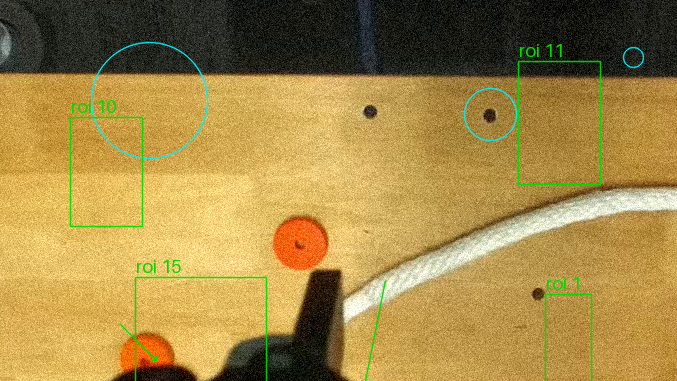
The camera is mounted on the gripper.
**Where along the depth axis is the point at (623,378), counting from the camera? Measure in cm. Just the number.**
47.5

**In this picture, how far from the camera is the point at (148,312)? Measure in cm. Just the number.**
50.1

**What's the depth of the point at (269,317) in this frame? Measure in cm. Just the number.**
49.3

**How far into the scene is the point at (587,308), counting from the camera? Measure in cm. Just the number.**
46.8

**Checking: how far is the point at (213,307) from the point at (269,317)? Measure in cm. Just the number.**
4.1

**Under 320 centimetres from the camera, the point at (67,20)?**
yes

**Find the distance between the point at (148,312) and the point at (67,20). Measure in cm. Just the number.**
95.5

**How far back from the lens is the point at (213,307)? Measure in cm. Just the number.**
49.5

